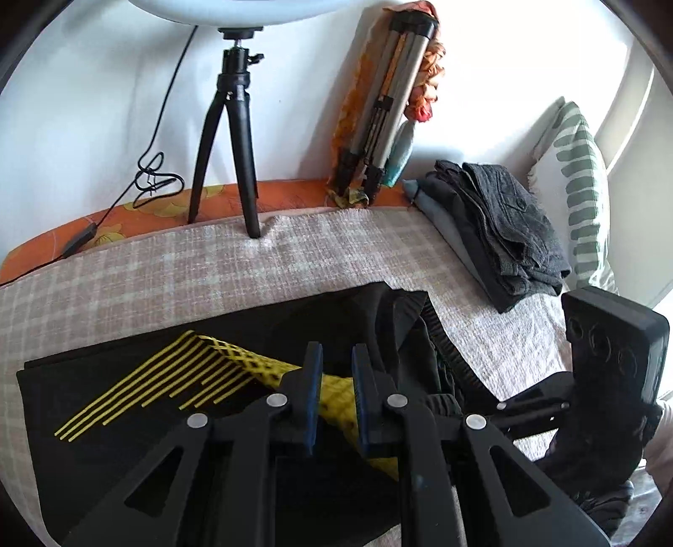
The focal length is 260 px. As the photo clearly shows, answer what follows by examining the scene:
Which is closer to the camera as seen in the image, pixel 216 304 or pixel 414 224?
pixel 216 304

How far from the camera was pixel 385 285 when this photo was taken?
0.272 meters

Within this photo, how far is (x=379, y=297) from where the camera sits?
25.3cm

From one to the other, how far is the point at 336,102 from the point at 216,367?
351 mm

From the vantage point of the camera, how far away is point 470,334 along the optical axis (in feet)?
0.913

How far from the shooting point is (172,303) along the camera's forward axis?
21.2cm

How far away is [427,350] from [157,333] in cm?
25.0

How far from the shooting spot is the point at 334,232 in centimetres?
32.2

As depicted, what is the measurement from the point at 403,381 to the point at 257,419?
0.178 metres

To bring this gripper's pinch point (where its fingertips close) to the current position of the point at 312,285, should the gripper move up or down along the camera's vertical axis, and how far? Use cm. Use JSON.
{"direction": "up", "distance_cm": 3.2}

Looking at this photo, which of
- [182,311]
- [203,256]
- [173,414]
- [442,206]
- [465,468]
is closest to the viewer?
[465,468]

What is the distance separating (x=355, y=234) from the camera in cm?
33.0

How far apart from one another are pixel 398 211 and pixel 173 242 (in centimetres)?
32.9

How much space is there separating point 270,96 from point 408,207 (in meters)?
0.282

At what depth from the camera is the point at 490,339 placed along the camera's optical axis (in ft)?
0.924

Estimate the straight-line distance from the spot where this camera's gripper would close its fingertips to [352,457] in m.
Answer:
0.104

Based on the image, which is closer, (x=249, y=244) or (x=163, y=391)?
(x=163, y=391)

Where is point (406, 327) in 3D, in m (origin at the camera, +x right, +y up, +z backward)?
(0.069, -0.043, -0.241)

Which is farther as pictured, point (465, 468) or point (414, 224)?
point (414, 224)

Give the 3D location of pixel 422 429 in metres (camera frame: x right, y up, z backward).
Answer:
(0.024, -0.041, -0.061)

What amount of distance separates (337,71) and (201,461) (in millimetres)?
385

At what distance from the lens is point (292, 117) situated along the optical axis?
29.5cm

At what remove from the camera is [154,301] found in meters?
0.207

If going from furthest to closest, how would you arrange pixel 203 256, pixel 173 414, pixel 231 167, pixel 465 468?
pixel 231 167 → pixel 203 256 → pixel 173 414 → pixel 465 468

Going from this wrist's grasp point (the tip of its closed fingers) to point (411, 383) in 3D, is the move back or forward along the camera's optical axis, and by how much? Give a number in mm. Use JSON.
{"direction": "forward", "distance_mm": 84}

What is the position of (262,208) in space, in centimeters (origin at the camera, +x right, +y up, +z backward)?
(-9.7, 10.0, -32.4)

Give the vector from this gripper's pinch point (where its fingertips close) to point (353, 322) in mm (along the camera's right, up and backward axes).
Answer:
(17, -1, -102)
